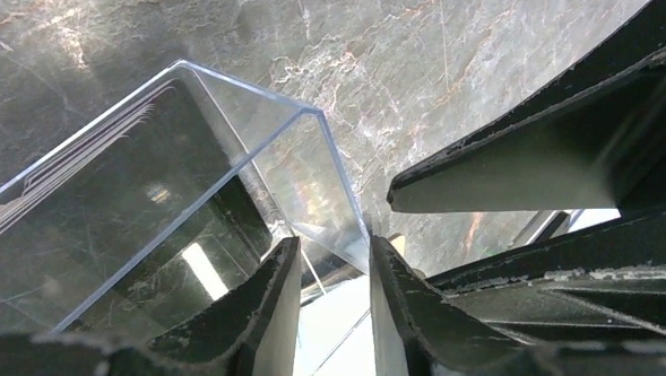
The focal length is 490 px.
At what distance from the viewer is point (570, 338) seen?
0.132 m

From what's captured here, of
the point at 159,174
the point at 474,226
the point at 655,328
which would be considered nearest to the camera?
the point at 655,328

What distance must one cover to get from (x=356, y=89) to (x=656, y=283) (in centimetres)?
14.6

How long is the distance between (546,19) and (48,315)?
0.334m

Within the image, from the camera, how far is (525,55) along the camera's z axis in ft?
1.079

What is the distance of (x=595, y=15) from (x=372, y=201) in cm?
26.9

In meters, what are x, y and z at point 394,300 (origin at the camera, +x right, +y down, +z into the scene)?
(0.012, 0.022, 0.096)

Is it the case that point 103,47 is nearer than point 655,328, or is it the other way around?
point 655,328

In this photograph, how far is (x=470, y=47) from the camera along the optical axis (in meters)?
0.278

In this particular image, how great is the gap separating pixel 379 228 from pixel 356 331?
0.075 metres

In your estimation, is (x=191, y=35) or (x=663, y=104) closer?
(x=663, y=104)

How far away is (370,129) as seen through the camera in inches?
9.55

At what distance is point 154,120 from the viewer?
161mm

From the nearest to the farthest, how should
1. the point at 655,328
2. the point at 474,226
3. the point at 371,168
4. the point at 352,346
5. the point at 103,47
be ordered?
the point at 655,328 < the point at 103,47 < the point at 371,168 < the point at 352,346 < the point at 474,226

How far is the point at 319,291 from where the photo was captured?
262 mm

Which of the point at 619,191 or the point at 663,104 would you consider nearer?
the point at 663,104

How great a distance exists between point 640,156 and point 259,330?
0.123 metres

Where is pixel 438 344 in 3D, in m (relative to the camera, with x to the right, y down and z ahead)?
(0.015, 0.023, 0.072)

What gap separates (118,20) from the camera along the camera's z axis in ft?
0.465

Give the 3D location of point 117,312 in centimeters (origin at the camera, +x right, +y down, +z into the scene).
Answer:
(-7.7, 4.5, 17.6)

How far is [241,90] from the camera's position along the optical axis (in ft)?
0.590

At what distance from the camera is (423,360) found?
2.42 inches

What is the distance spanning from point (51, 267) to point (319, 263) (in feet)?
0.420
